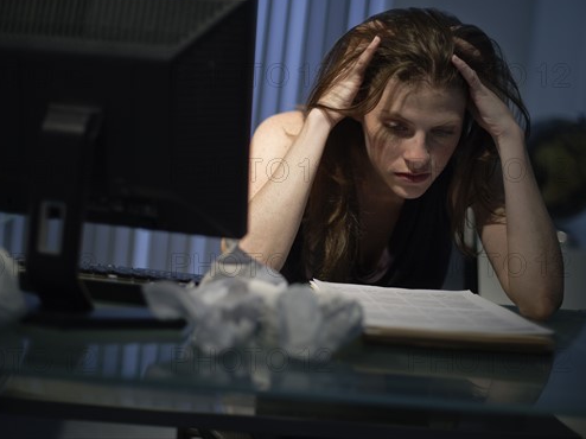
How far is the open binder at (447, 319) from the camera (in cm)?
108.4
